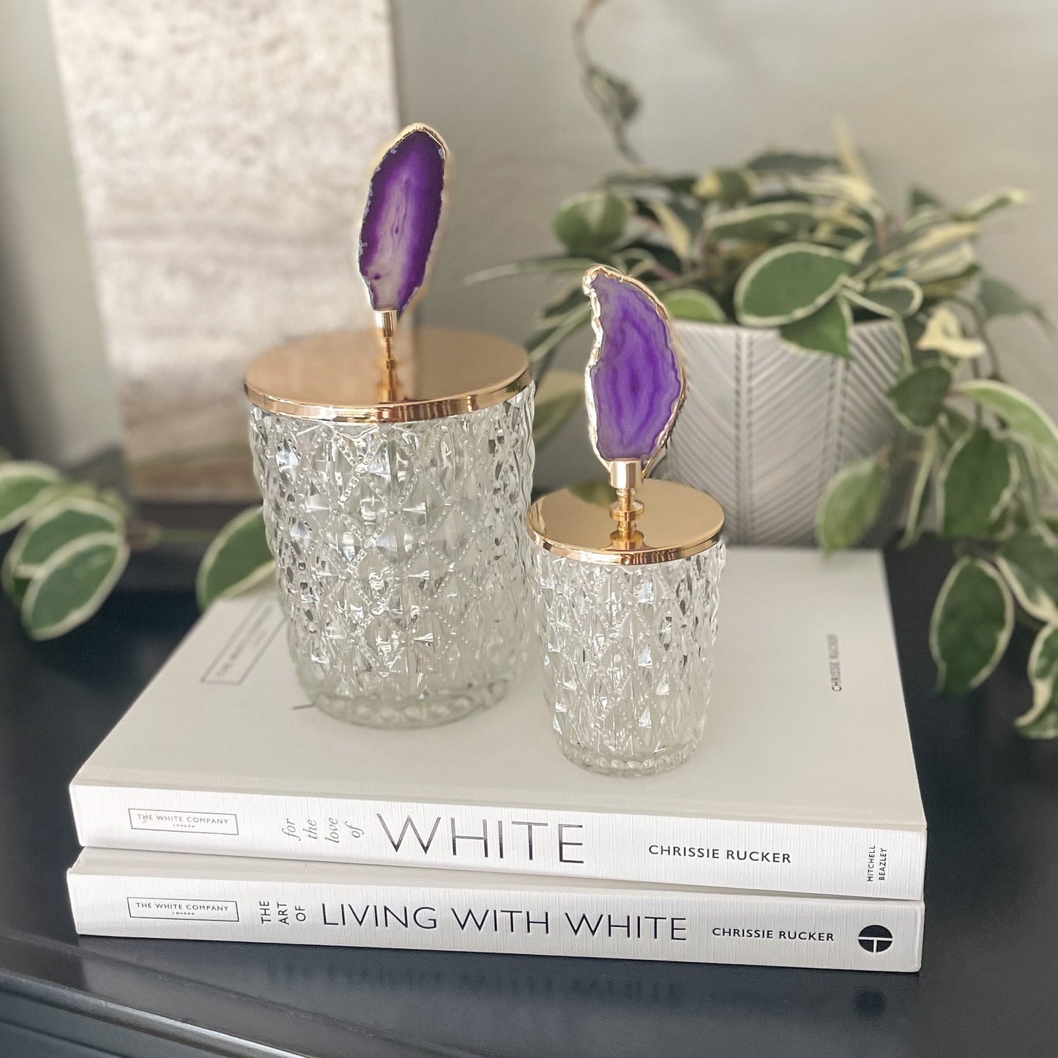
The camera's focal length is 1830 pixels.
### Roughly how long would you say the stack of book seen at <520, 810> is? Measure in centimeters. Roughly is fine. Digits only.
27

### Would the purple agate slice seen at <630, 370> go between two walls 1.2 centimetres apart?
no

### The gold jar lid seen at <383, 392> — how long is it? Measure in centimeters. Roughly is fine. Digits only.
9

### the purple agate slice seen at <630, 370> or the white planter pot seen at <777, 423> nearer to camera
purple agate slice

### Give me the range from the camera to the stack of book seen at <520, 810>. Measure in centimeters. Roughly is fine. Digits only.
58

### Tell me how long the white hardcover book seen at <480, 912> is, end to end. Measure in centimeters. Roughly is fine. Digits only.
27

